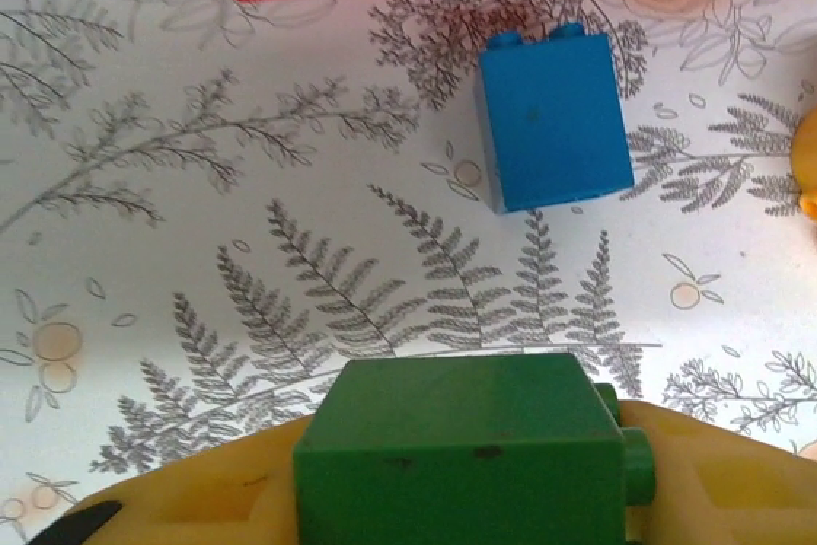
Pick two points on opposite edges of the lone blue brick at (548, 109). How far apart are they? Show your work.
True size ≈ 3.9 cm
Edge pixels: (537, 41), (565, 203)
Size in pixels = sqrt((565 - 537)^2 + (203 - 41)^2) = 164 px
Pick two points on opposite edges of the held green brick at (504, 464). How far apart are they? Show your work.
True size ≈ 4.3 cm
Edge pixels: (294, 464), (650, 464)
Size in pixels = 650 - 294 = 356 px
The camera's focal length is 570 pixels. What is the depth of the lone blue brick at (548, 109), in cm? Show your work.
Depth = focal length * true size / size in pixels = 570 * 3.9 / 164 = 13.6 cm
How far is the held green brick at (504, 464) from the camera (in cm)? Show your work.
Depth = focal length * true size / size in pixels = 570 * 4.3 / 356 = 6.9 cm
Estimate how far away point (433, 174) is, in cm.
16.5
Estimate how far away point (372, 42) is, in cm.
16.6
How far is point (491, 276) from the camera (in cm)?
16.5
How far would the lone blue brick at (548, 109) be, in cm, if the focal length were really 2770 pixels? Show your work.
Depth = focal length * true size / size in pixels = 2770 * 3.9 / 164 = 65.9 cm
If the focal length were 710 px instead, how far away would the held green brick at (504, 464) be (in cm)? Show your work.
Depth = focal length * true size / size in pixels = 710 * 4.3 / 356 = 8.6 cm
